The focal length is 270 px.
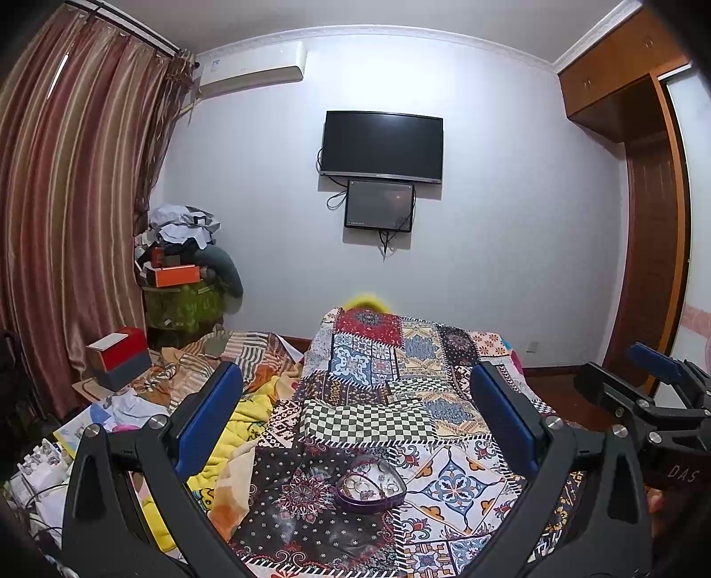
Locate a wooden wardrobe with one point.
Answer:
(657,222)

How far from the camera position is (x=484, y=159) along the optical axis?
1493mm

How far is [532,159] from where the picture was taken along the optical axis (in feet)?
4.76

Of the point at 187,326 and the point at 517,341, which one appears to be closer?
the point at 187,326

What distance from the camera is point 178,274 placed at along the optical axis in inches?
51.97

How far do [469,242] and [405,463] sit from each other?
149.2 centimetres

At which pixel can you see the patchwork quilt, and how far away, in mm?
[400, 378], 777 mm

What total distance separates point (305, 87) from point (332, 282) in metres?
1.38

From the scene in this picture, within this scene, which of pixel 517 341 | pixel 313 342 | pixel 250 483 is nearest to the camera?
pixel 250 483

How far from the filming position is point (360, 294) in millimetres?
1743

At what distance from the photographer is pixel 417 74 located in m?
1.41

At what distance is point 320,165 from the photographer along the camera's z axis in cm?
155.4

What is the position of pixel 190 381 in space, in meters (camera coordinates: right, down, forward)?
(-0.560, 0.319, 0.759)

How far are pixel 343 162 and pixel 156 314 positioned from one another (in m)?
1.51

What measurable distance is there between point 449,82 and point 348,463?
2072mm

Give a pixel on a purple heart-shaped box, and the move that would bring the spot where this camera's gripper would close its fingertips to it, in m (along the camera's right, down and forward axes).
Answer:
(369, 485), offset (0.019, 0.253, 0.188)

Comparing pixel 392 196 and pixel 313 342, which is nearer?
pixel 313 342

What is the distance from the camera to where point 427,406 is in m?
0.57

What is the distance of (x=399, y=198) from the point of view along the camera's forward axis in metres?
1.52

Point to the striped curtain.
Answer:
(66, 200)

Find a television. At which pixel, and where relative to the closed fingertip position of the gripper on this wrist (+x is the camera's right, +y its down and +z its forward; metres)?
[381, 147], offset (0.151, -0.870, 1.354)

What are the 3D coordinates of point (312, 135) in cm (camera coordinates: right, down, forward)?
(-29.0, -98.1, 156.3)
